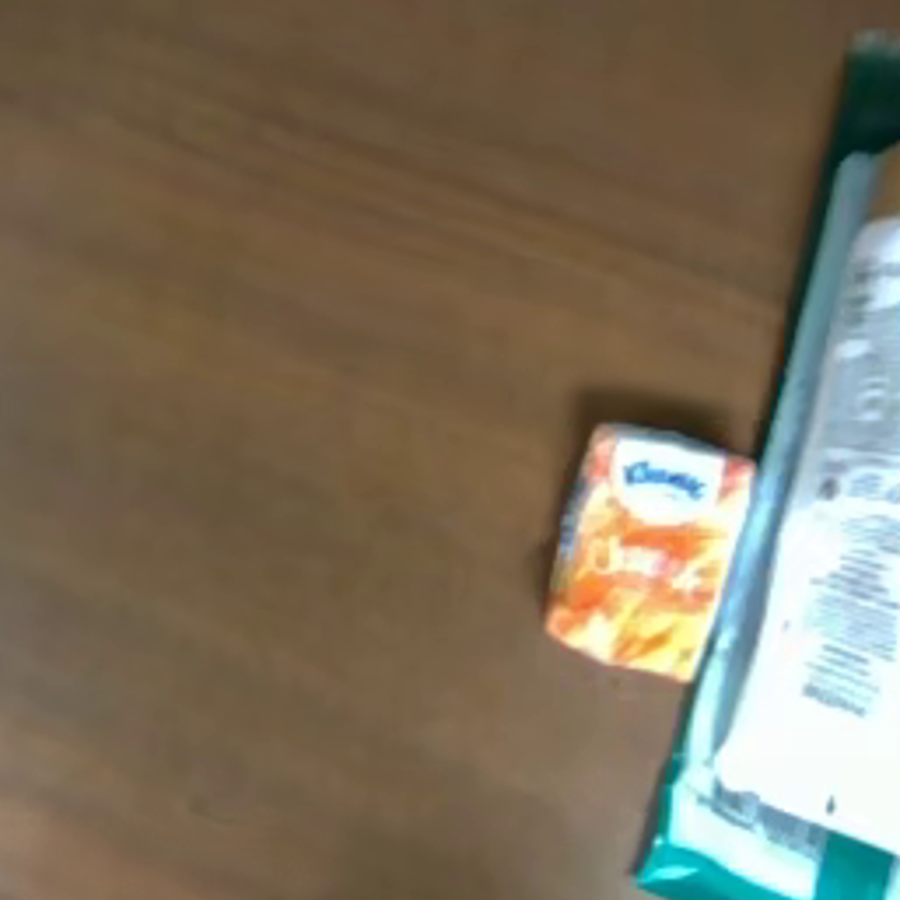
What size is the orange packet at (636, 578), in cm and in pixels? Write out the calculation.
Real size ≈ 7.9 cm
Endpoints: (611, 664), (678, 435)
Size in pixels = √((678 − 611)² + (664 − 435)²) = 239 px
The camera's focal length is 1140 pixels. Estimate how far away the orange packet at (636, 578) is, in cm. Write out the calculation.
Depth = focal length × real size ÷ size in pixels = 1140 × 7.9 ÷ 239 = 37.7 cm
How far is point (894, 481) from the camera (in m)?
0.339
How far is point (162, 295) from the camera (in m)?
0.449
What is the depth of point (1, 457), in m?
0.456
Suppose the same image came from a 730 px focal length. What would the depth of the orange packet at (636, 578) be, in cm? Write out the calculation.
Depth = focal length × real size ÷ size in pixels = 730 × 7.9 ÷ 239 = 24.1 cm
